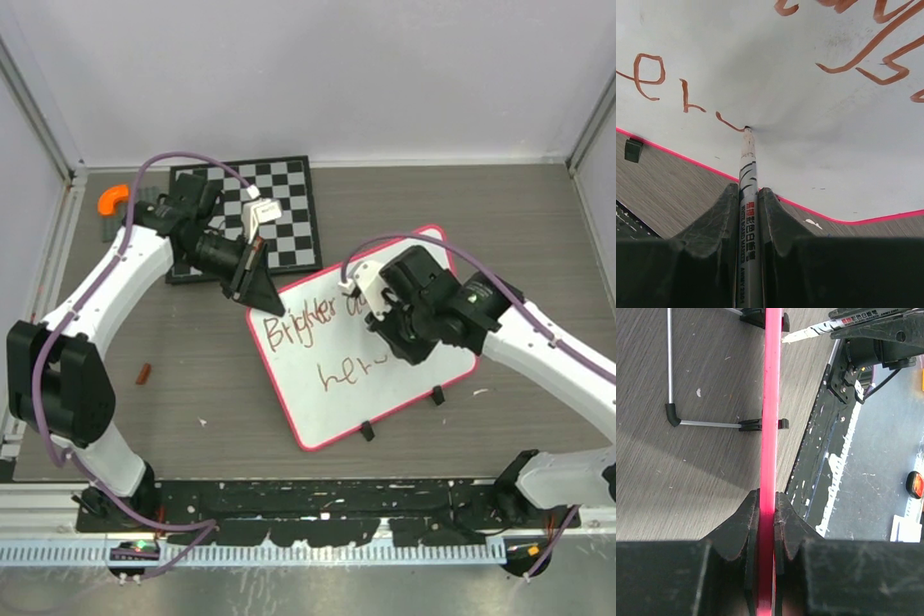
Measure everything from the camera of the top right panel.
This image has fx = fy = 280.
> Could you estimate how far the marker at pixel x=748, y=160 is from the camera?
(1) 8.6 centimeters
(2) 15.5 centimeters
(2)
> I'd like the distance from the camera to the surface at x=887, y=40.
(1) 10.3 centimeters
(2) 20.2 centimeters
(1)
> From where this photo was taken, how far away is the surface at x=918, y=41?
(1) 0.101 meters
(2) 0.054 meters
(1)
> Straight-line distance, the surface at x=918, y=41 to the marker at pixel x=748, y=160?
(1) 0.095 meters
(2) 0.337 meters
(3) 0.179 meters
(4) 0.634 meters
(1)
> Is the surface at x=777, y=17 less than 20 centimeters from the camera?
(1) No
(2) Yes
(2)
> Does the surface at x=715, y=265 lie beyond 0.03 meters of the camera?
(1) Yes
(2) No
(1)
